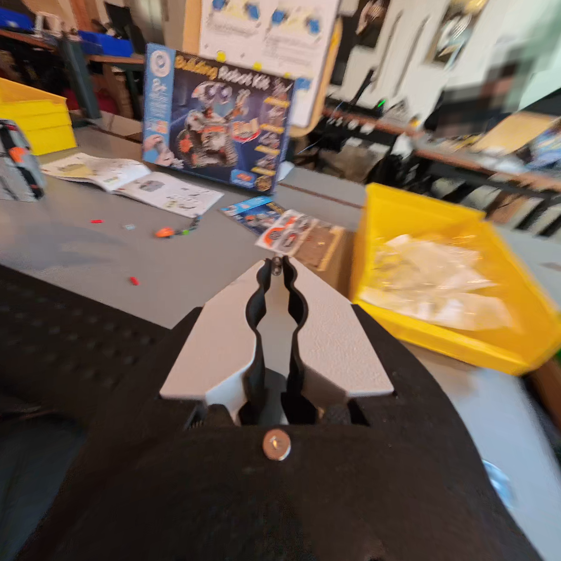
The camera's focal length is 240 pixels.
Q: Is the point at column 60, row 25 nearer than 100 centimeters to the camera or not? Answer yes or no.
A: No
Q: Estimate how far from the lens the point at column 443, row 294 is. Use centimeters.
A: 29.5 centimeters
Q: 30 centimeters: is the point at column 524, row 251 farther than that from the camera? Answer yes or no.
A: Yes
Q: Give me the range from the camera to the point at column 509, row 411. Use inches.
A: 11.0 inches
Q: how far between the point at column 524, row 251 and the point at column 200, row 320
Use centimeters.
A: 83.9 centimeters
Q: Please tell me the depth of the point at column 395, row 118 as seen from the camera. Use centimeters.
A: 164.3 centimeters
